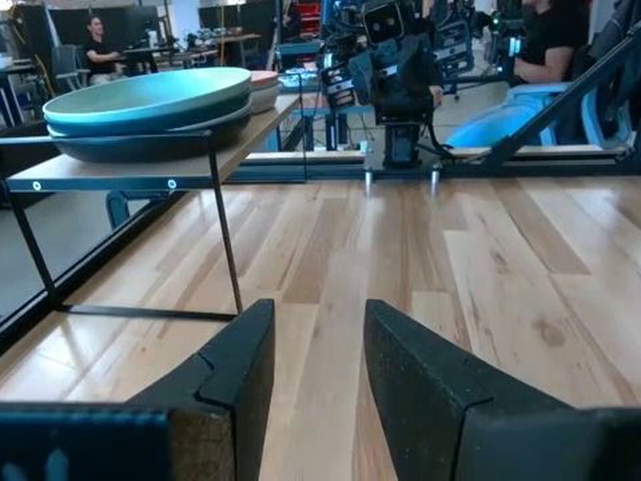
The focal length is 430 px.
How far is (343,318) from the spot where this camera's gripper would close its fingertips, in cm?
30.1

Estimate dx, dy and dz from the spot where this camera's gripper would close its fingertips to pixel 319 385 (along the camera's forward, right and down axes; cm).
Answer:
(22.1, -0.2, 9.1)

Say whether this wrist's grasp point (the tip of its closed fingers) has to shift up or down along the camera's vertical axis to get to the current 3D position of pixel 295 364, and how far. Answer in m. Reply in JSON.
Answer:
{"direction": "down", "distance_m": 0.081}

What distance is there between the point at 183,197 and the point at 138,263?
0.238 meters

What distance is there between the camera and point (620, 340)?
14.38 inches

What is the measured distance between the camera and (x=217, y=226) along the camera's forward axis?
615 mm

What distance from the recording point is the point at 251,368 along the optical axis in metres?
0.068

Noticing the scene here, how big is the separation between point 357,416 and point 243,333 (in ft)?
0.814

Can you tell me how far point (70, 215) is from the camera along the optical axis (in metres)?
3.079

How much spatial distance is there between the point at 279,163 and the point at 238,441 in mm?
772

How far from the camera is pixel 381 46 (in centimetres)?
54.9

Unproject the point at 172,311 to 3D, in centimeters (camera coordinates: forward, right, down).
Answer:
(42.7, -15.0, 7.2)

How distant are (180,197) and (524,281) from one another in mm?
542

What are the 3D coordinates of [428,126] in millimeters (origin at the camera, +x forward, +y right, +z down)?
(736, 177, -190)

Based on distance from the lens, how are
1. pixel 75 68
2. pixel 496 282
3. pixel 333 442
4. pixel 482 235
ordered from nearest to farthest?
pixel 333 442, pixel 496 282, pixel 482 235, pixel 75 68

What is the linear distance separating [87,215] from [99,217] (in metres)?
0.120

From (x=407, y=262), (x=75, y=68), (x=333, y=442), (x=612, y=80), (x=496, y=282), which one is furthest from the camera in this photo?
(x=75, y=68)

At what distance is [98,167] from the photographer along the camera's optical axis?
36.2 cm

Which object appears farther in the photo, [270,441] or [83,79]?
[83,79]

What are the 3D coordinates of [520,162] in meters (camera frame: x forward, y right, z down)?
(0.733, 0.325, -0.128)

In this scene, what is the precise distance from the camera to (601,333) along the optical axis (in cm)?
37.3

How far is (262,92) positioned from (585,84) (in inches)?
18.62

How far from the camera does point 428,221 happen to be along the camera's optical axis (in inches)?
23.28

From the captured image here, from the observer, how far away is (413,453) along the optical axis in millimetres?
78

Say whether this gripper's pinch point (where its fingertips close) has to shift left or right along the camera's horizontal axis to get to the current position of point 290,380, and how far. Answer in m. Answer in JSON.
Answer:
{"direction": "left", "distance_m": 0.025}

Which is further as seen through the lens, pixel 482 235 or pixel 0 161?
pixel 482 235

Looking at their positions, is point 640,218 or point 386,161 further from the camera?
point 386,161
